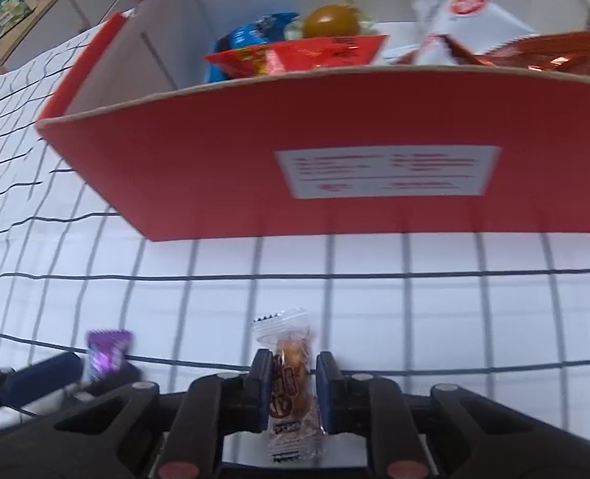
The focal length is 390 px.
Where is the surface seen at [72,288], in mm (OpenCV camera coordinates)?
(-143, 29, 219)

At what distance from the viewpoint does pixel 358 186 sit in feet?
0.501

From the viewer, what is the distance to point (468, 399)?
0.080 m

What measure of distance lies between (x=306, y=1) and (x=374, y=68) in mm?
224

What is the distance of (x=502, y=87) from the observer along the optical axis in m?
0.094

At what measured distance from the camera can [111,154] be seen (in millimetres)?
142

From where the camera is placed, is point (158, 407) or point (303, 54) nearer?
point (158, 407)

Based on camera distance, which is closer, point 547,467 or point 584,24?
point 547,467

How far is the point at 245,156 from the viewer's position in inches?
5.52

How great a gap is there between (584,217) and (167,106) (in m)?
0.189

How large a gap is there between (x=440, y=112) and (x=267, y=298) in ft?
0.393

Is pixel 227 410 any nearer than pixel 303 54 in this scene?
Yes

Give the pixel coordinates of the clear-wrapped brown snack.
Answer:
[289, 383]

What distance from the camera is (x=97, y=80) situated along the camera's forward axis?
0.163m

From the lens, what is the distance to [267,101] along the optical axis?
0.369 feet

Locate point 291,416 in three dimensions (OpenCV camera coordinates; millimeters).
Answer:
(-1, 64, 130)

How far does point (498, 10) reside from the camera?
0.478 ft

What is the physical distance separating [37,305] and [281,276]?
0.172 m
